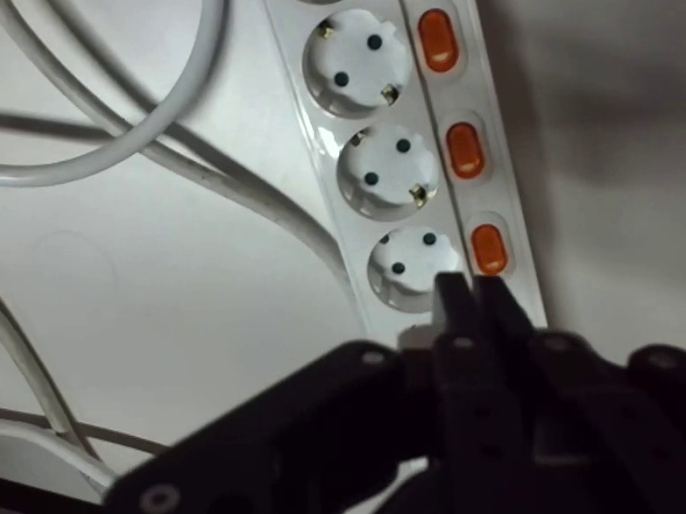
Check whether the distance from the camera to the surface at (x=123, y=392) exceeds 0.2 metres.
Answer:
yes
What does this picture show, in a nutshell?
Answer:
It shows a dark gripper reaching toward a white power strip with orange switches, with pale cables lying nearby.
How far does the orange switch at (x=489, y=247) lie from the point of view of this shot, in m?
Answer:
0.257
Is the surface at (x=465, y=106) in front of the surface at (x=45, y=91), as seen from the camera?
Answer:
yes
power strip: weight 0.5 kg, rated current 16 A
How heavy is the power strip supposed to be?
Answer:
The power strip weighs 0.5 kg.
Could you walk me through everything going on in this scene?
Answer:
A white power strip with round sockets and a row of orange switches lies on a pale surface. Several light-colored cables curve around on the left side. The dark jaws of a gripper reach in from the bottom, close to the strip.
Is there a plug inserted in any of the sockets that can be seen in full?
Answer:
No, those sockets are all empty.
